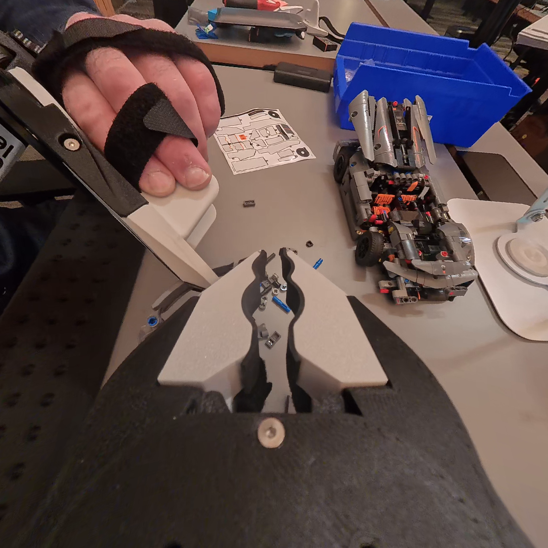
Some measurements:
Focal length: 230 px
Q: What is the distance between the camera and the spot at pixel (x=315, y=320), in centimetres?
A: 8.3cm
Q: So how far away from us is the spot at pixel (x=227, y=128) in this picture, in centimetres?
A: 41.9cm
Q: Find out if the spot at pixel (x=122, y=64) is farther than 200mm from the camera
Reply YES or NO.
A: NO
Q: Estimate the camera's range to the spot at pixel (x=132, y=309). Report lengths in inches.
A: 9.5in
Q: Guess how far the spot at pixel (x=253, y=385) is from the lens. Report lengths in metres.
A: 0.215m
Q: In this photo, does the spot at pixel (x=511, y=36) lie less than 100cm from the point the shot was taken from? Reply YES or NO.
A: NO
